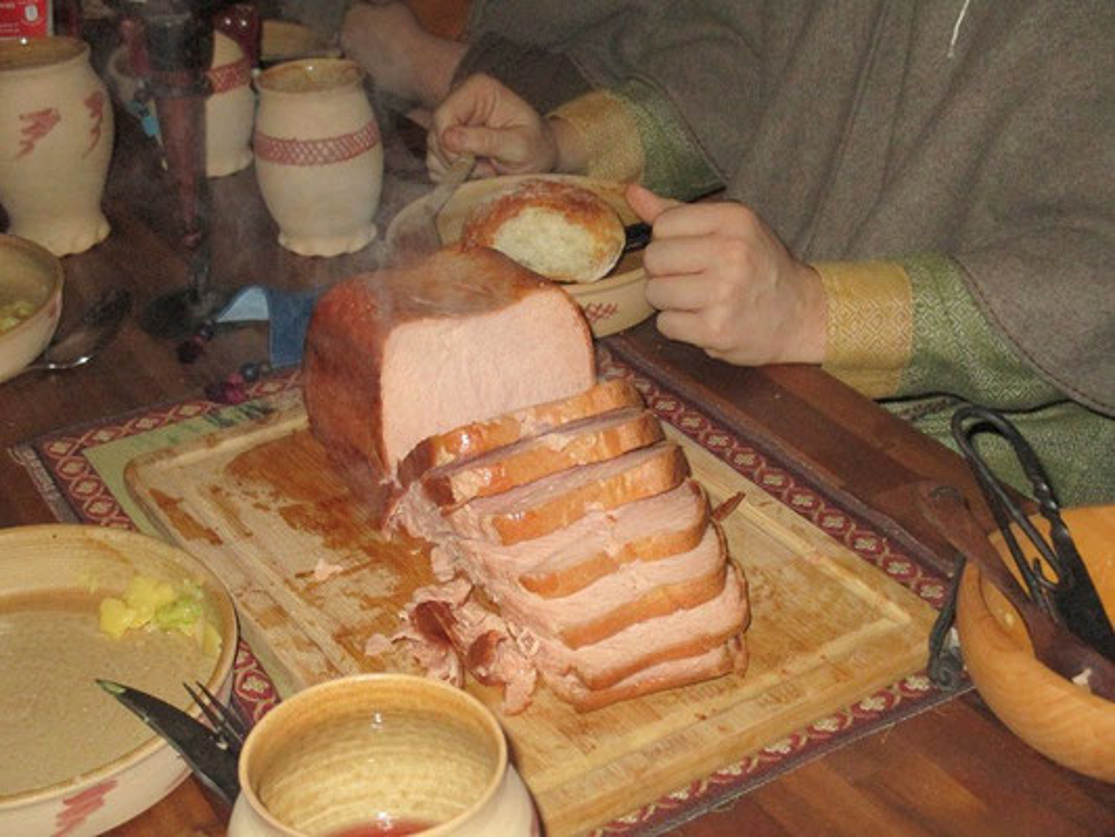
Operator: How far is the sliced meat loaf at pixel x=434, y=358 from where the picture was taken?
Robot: 1.092 m
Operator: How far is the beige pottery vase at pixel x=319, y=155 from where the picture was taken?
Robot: 1.301 m
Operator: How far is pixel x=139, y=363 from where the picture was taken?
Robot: 1.209 m
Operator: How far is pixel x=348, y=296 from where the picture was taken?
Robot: 1.106 m
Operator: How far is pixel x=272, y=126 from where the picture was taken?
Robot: 1.303 m
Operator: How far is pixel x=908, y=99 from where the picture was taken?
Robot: 1.288 m
